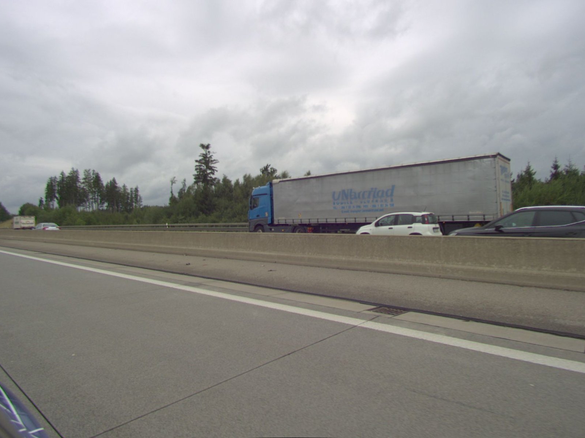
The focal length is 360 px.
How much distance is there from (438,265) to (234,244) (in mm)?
6964

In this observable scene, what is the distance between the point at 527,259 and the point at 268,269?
6336mm

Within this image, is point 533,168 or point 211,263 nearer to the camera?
point 211,263

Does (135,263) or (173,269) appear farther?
(135,263)

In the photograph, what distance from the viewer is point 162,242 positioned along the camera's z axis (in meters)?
15.8

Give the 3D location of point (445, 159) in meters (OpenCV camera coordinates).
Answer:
(7.17, -2.72, 17.00)

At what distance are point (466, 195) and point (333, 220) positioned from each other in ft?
24.4

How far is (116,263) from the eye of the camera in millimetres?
13967

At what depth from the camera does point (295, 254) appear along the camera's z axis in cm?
1075

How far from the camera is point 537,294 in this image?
6219mm

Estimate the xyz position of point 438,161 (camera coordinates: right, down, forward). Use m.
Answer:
(6.93, -2.67, 17.24)

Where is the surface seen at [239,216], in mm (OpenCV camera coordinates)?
(-10156, -493, 70483)

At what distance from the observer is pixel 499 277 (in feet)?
23.3

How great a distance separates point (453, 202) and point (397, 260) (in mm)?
9782

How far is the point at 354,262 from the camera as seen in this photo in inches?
367

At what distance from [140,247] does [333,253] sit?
10.8 meters

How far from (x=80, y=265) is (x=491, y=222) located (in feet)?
48.5

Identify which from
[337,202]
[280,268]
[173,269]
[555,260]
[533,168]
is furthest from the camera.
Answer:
[337,202]

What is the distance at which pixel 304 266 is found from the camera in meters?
10.3

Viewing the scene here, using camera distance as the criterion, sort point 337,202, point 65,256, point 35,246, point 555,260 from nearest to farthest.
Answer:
point 555,260
point 65,256
point 337,202
point 35,246

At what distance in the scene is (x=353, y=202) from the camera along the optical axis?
2047 cm

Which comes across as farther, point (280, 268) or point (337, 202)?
point (337, 202)

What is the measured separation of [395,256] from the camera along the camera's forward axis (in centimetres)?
864
